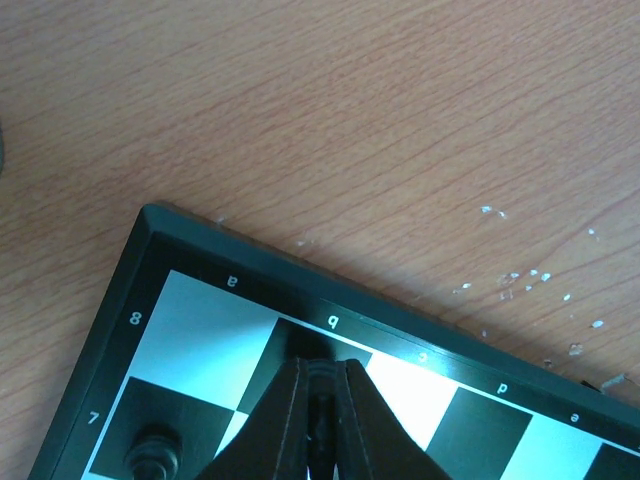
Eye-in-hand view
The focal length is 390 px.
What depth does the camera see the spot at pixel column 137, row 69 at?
11.2 centimeters.
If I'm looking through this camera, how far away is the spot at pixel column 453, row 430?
12.8 centimeters.
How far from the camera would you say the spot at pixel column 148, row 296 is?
10.6 centimeters.
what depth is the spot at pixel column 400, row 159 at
12.9 centimeters.
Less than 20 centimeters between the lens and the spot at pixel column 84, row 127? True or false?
True.
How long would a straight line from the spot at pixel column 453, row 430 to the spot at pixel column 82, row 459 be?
11.3 centimeters.
